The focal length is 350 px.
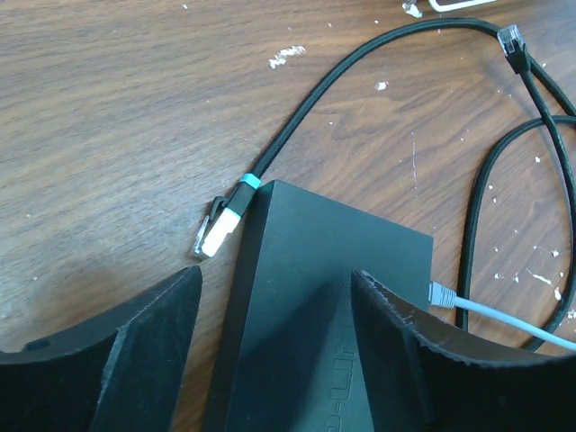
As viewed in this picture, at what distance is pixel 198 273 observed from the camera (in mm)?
146

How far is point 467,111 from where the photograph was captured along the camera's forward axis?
0.27m

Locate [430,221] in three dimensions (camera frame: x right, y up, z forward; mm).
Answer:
(90, -2, 230)

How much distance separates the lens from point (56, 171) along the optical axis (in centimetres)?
13.4

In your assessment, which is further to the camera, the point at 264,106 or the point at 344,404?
the point at 264,106

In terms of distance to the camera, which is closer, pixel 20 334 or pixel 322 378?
pixel 20 334

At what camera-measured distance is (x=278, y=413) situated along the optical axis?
0.446ft

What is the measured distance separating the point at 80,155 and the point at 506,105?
317mm

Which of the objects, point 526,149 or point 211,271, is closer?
point 211,271

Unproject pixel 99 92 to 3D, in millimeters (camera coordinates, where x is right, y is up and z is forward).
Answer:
(-81, 53, 145)

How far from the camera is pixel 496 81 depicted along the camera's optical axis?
0.966ft

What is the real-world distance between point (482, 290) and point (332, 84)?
0.17 meters

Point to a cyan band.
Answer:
(250, 181)

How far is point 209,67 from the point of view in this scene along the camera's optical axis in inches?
6.71

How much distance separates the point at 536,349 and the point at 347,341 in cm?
19.4

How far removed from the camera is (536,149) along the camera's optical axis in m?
0.31

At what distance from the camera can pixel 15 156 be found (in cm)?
12.8

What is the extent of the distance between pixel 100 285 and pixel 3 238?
0.118 feet
